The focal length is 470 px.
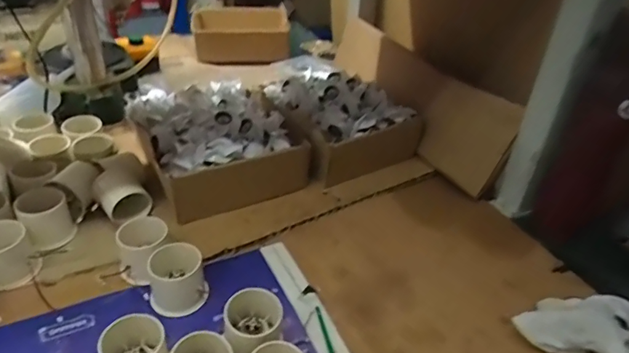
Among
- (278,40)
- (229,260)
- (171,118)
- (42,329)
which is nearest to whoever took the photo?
(42,329)

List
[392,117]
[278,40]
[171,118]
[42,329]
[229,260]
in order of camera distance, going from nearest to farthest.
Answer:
[42,329] → [229,260] → [171,118] → [392,117] → [278,40]

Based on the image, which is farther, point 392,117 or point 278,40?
point 278,40

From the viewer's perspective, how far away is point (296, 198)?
605mm

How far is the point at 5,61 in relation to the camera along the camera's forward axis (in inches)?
30.50

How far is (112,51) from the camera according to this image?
33.88 inches

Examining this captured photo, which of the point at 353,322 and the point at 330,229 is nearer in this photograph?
the point at 353,322

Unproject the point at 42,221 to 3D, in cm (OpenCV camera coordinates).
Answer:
(-30.2, 5.0, 52.5)

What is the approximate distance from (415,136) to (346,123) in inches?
4.70

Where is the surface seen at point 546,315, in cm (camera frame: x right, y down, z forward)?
(22.2, 13.3, 45.4)

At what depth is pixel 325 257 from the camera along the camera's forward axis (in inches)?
21.67

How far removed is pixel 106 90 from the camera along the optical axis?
73.9 centimetres

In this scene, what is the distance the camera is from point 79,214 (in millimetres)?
567

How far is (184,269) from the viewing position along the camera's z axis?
0.478 meters

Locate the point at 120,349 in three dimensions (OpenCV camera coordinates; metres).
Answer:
(-0.172, 0.154, 0.420)

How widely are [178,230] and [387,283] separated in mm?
251

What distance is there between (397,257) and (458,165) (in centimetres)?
28.0

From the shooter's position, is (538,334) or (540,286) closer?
(538,334)

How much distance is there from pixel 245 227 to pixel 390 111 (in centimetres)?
27.1

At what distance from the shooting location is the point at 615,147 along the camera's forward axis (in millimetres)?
892

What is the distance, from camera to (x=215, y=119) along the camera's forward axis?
60.2 centimetres

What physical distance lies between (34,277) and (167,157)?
0.189m

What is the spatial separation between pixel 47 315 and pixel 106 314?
5.7cm
